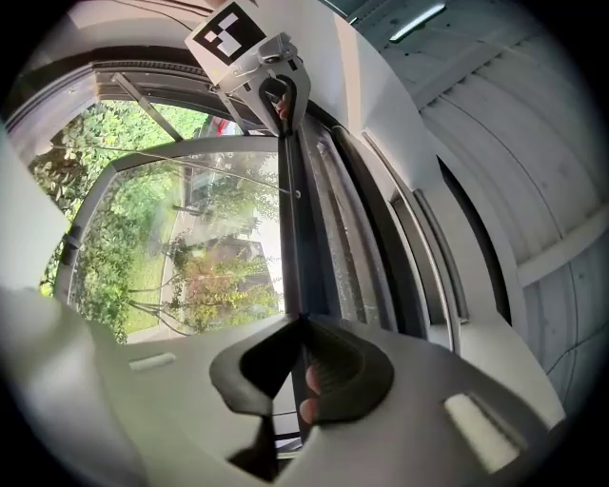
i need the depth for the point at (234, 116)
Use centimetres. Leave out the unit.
29.7
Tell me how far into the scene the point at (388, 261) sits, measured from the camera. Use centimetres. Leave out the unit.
19.9
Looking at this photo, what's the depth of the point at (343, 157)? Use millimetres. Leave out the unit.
302
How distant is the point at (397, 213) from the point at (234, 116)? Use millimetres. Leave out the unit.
946
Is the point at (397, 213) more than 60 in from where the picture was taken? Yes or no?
no
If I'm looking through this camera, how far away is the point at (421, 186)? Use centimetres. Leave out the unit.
67.2
